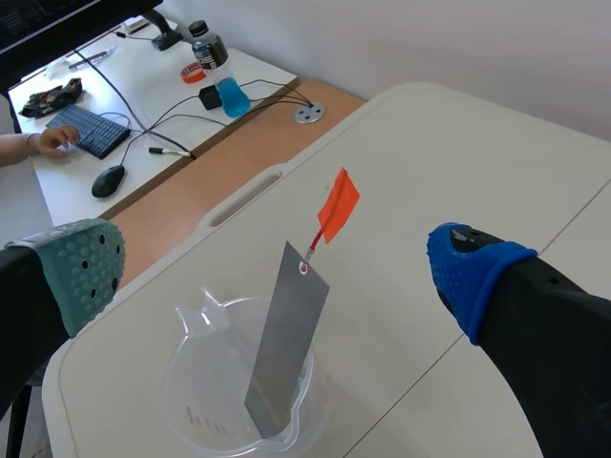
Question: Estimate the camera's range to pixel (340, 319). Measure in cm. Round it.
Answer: 32 centimetres

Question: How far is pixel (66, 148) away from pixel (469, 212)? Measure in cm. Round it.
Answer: 112 centimetres

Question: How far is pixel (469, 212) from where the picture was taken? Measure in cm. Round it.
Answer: 35 centimetres

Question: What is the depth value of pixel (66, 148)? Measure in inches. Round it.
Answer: 42 inches

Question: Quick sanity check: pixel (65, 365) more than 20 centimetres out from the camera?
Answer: yes

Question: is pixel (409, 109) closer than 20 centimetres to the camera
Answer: no

